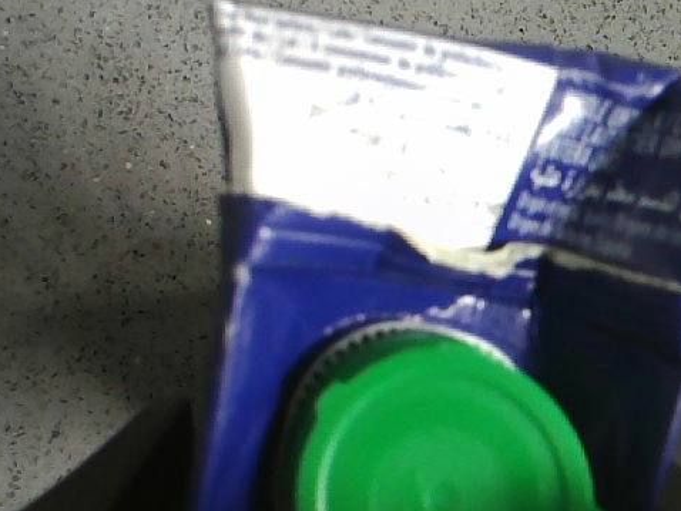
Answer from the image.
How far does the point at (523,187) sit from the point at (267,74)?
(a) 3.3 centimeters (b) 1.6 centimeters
a

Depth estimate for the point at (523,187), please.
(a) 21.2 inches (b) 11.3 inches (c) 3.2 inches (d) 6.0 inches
c

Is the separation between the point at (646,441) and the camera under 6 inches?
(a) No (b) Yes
b

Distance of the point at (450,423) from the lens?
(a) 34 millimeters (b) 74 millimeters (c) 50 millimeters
b

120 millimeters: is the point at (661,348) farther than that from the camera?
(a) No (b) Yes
a

